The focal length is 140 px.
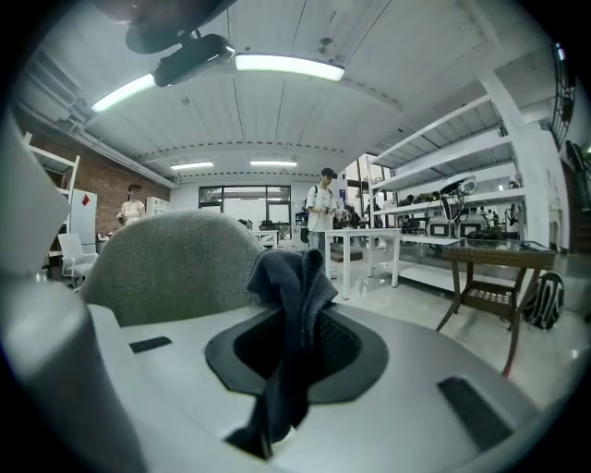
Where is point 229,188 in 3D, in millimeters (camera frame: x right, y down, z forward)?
(-2386, -1508, 4350)

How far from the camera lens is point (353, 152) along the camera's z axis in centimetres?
329.6

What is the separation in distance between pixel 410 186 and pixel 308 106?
217.4cm

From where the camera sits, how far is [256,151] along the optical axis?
9.974 feet

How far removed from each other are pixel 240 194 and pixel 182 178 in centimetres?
222.8

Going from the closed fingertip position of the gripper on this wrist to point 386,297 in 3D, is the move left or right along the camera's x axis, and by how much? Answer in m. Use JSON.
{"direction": "right", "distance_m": 1.001}

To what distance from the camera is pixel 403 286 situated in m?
1.522

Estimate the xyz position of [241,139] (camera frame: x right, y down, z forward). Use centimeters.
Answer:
(-134.6, -217.0, 275.1)

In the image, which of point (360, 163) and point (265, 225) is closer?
point (265, 225)

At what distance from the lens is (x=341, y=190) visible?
567.9cm

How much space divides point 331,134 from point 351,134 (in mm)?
450

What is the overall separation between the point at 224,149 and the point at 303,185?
2.909m

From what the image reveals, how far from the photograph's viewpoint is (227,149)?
111.23 inches

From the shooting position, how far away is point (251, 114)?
2.009 meters

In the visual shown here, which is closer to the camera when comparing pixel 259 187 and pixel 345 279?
pixel 345 279

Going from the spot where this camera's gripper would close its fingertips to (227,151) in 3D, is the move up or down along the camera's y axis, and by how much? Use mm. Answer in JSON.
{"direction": "up", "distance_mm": 2015}

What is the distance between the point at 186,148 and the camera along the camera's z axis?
255.1cm

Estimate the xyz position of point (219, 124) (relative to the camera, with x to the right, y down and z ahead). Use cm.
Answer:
(-158.1, -215.4, 210.6)

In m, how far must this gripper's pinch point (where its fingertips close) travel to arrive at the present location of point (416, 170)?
1.950

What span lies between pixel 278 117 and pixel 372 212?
2.451m

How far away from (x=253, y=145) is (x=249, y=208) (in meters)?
2.147

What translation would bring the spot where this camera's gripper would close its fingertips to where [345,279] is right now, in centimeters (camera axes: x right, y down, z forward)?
(51.4, 45.4, 132.1)

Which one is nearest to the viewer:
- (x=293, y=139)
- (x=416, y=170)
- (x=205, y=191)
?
(x=416, y=170)

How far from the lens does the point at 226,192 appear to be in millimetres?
4333

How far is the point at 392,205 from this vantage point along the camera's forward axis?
1.944m

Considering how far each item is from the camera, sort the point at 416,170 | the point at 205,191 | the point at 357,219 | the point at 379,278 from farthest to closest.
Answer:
1. the point at 357,219
2. the point at 205,191
3. the point at 379,278
4. the point at 416,170
